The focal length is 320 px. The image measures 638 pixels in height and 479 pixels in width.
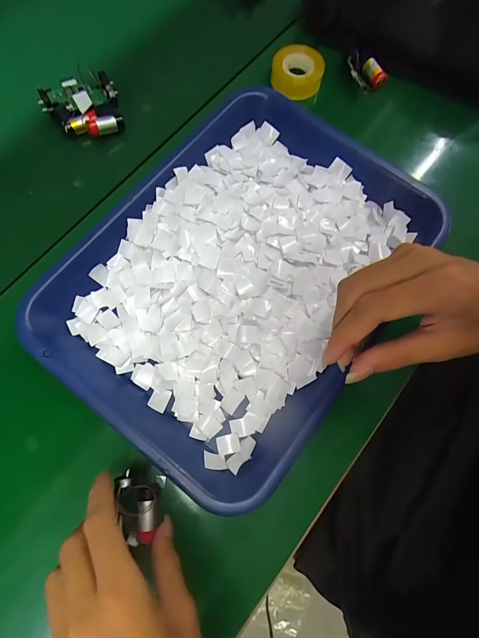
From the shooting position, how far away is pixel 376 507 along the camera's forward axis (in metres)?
0.31

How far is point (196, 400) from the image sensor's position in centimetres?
27.2

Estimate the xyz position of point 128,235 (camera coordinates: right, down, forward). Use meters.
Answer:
(-0.101, -0.076, 0.287)

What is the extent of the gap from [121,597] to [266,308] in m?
0.21

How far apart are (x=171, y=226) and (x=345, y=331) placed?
0.19 meters

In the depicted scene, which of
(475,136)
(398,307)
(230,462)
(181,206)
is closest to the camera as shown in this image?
(398,307)

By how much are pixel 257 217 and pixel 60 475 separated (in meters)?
0.71

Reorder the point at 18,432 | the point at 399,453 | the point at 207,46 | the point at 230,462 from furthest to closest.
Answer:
the point at 18,432 → the point at 207,46 → the point at 399,453 → the point at 230,462

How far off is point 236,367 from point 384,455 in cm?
18.9

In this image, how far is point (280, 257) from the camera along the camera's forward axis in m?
0.28

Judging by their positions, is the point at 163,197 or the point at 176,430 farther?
the point at 163,197

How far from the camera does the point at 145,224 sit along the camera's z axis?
0.950ft

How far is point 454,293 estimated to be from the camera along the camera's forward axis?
169 millimetres

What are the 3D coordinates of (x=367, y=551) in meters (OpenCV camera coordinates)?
(0.119, 0.217, 0.295)

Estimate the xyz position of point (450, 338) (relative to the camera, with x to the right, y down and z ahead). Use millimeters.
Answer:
(128, 12, 192)

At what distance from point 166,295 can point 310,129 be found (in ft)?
0.72

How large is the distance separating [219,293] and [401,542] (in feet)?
0.93

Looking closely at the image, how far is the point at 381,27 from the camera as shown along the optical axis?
0.39 metres

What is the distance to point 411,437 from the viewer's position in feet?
1.06

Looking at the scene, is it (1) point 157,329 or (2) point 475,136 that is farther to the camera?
(2) point 475,136

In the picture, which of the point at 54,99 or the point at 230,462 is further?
the point at 54,99

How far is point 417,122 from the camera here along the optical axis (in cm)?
46.9

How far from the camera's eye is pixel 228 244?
0.928 feet
